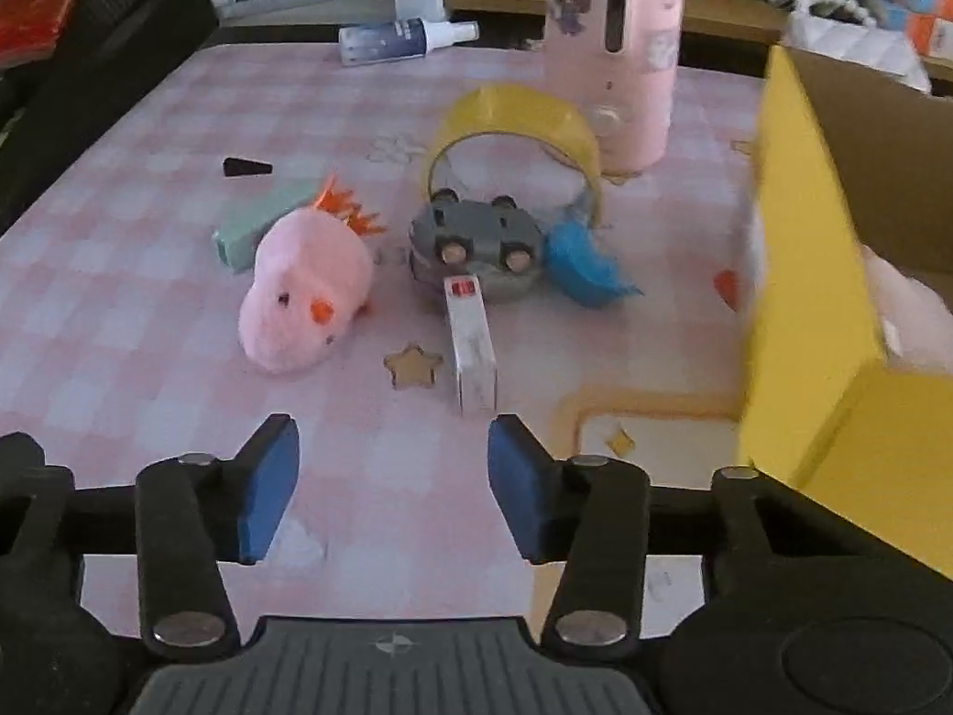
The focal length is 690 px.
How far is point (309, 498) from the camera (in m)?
0.259
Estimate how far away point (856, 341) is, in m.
0.152
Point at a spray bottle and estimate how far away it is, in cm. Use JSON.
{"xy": [404, 39], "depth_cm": 55.3}
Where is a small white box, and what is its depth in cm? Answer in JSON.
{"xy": [473, 342], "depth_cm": 27.6}
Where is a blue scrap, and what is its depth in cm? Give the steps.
Position in the image: (583, 269)
Edges: (550, 227), (607, 304)
Span in pixels = √((607 - 550)² + (304 - 227)²) = 96 px
Actual span ≈ 4.6 cm
Depth = focal length × actual span / span in pixels = 690 × 4.6 / 96 = 33.1 cm
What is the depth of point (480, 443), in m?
0.274
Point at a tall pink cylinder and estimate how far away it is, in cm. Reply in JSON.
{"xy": [615, 26], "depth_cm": 34.8}
